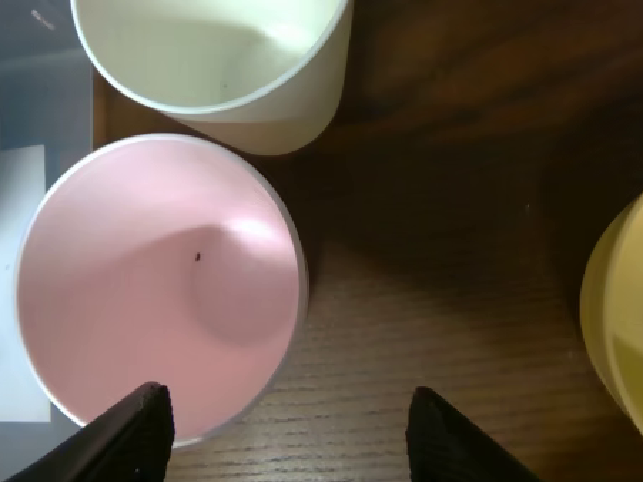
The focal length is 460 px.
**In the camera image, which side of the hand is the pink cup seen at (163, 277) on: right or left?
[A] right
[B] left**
[B] left

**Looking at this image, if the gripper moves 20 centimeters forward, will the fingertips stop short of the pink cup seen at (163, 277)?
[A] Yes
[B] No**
[B] No

